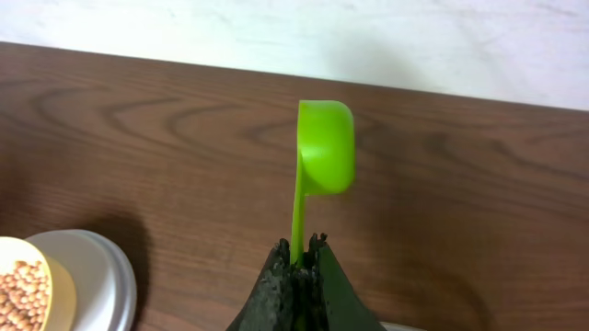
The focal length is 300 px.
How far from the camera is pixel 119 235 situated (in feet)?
1.051

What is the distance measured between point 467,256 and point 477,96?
220mm

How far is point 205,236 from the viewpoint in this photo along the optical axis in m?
0.317

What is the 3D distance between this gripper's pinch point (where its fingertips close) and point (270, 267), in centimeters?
1.4

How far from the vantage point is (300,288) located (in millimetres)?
73

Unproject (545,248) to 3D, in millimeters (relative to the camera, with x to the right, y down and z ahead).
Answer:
(258, 87, 301)

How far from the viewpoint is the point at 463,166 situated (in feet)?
1.141

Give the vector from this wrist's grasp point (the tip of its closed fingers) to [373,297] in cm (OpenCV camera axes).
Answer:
(7.8, 9.3, 19.0)

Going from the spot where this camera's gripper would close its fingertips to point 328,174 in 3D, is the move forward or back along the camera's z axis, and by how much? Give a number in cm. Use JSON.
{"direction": "forward", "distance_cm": 1.9}

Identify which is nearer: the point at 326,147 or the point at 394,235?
the point at 326,147

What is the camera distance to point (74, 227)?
326mm

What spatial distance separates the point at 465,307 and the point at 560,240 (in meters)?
0.130

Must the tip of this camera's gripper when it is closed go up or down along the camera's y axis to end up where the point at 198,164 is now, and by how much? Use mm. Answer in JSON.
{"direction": "up", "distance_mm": 34}

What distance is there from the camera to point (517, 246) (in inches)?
11.93

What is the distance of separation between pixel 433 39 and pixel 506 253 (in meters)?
0.242

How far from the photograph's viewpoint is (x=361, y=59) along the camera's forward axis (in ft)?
1.239

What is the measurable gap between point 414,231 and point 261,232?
161mm

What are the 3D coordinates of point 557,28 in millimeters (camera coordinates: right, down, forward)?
(273, -139, 305)

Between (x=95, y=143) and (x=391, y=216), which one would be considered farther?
(x=95, y=143)

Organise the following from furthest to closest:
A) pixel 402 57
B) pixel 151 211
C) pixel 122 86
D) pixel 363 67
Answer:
pixel 122 86 → pixel 363 67 → pixel 402 57 → pixel 151 211

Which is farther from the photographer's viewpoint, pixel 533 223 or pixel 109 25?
pixel 109 25

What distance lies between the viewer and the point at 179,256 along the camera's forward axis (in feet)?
1.011

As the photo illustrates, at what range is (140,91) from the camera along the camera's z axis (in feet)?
1.367

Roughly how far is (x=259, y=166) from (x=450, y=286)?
0.766ft

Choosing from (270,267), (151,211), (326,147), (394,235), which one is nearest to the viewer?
(270,267)

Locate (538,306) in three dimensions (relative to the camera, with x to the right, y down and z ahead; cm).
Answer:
(23.1, 13.4, 27.7)

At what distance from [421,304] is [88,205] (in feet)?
1.211
